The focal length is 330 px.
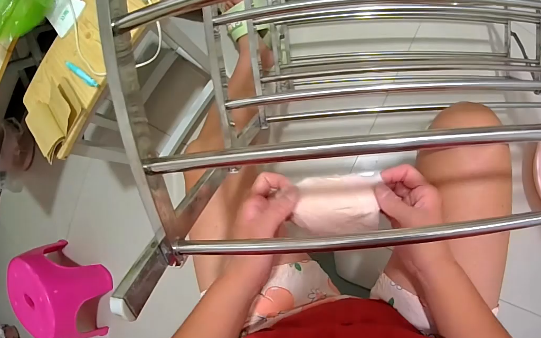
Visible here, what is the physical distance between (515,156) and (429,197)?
2.223 feet

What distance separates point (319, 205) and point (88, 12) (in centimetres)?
59.4

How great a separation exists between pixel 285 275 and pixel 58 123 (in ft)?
1.557

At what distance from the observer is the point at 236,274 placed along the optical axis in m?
0.306

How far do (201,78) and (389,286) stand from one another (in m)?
0.727

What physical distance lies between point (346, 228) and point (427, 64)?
1.655 feet

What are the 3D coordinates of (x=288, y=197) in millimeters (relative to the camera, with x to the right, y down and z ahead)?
(18, 29, 322)

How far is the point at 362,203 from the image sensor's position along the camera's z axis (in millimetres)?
324

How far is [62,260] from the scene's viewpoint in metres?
0.998

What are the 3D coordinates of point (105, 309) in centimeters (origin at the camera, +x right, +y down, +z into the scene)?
(-62.4, 49.7, 99.3)

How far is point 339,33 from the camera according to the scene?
0.967 m

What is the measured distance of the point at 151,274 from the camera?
200 mm

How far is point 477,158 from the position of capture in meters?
0.302

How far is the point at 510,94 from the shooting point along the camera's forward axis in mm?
707

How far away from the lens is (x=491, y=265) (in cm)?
30.1

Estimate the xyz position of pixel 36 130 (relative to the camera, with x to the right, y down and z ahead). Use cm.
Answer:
(-46.1, -7.4, 50.6)

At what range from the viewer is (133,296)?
176 mm
